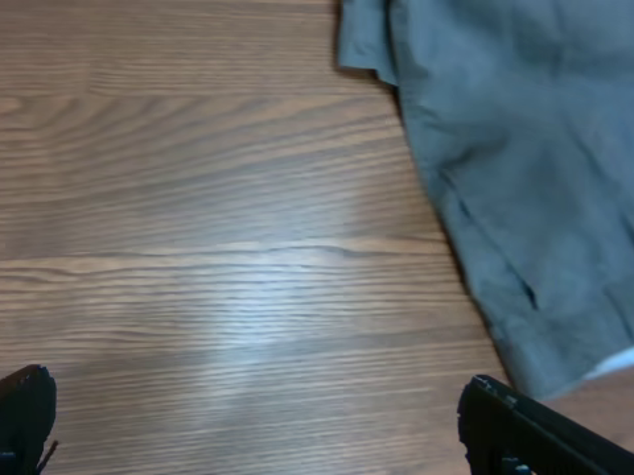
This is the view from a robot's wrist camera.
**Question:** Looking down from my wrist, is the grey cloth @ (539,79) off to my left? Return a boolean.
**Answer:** false

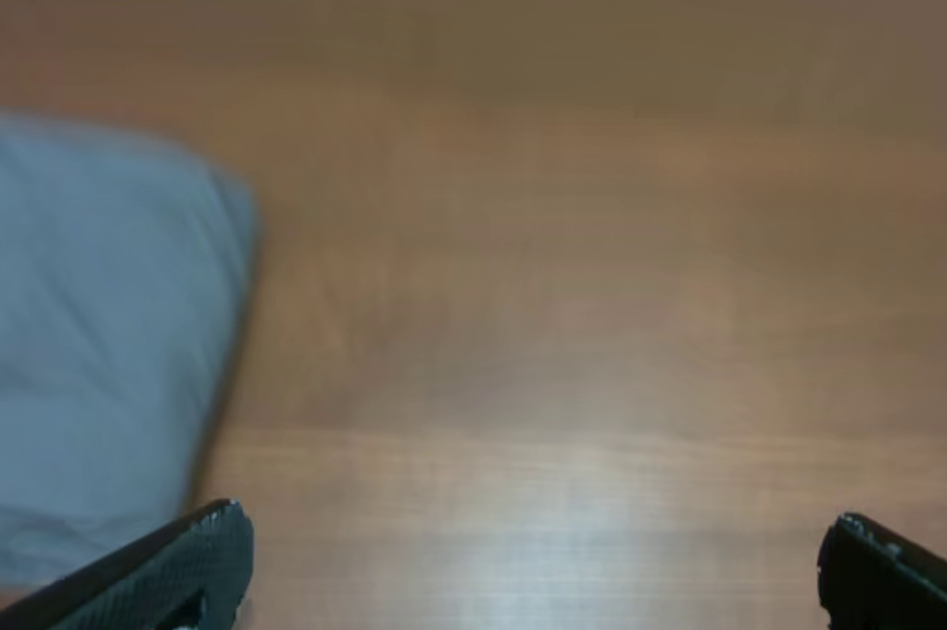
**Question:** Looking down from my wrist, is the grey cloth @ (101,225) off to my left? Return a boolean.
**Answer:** true

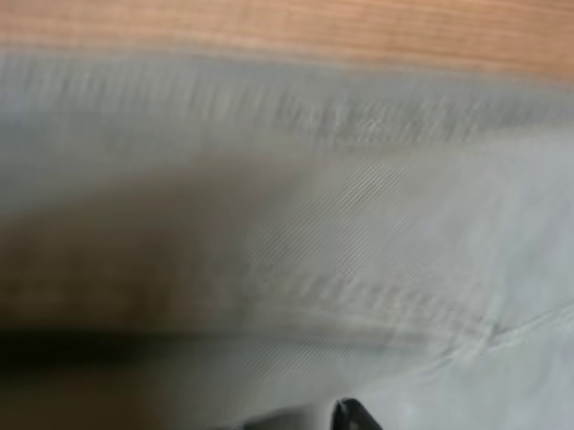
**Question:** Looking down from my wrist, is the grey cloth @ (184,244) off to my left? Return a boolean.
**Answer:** true

